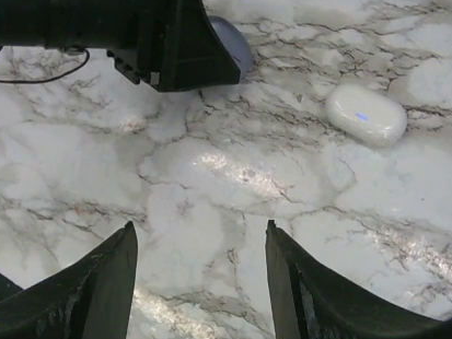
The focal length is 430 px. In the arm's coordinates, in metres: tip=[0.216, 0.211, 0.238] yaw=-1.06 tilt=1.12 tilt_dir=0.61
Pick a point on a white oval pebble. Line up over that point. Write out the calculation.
White oval pebble: pixel (357, 109)
Going straight down, the gripper lands at: (268, 266)
Gap right in the picture ≈ 0.079 m
Gap up in the picture ≈ 0.121 m
Picture right, in the arm's axes = (cos(yaw), sin(yaw)) = (cos(-1.06), sin(-1.06)) = (0.489, -0.872)
Picture up, in the arm's axes = (-sin(yaw), cos(yaw)) = (0.872, 0.489)
Move = gap right × picture right + gap up × picture up = 0.079 × (0.489, -0.872) + 0.121 × (0.872, 0.489) = (0.144, -0.010) m
New position = tip + move = (0.216, 0.211) + (0.144, -0.010) = (0.360, 0.201) m
Distance to move = √(0.144² + (-0.010)²) = 0.144 m
Lined up already (within 0.02 m)? 0.144 ≥ 0.02, so no
